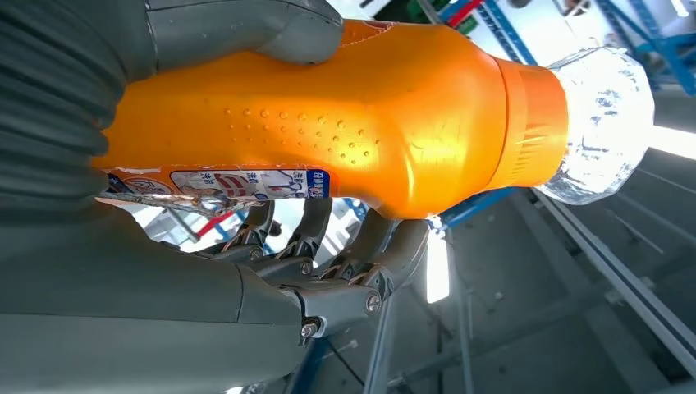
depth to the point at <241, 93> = 11.2 cm
